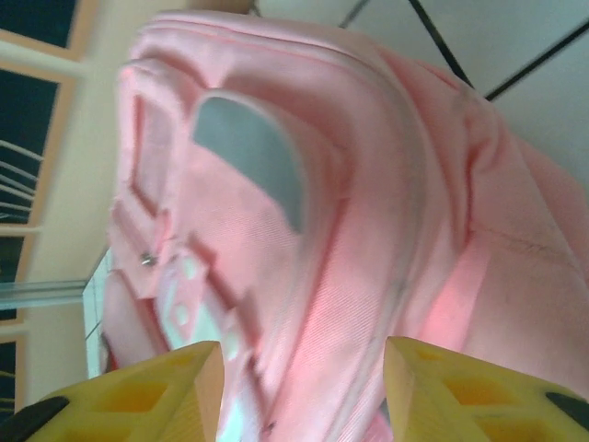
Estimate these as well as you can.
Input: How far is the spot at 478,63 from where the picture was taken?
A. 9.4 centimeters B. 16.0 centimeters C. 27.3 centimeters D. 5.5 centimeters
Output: B. 16.0 centimeters
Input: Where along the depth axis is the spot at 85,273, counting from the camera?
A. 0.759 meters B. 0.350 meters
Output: A. 0.759 meters
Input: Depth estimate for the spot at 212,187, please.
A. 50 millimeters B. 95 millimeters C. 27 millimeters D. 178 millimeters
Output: D. 178 millimeters
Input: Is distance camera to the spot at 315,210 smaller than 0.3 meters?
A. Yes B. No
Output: A. Yes
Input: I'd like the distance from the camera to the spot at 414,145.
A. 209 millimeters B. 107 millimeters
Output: B. 107 millimeters
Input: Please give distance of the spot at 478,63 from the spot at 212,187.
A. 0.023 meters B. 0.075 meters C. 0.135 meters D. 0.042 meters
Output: C. 0.135 meters
